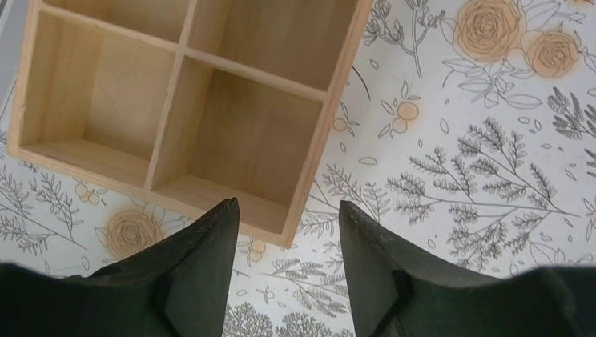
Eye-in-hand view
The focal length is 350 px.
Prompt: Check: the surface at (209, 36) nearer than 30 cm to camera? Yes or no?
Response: yes

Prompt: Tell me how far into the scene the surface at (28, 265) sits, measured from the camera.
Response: about 25 cm

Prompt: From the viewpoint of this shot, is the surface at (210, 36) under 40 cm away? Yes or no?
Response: yes

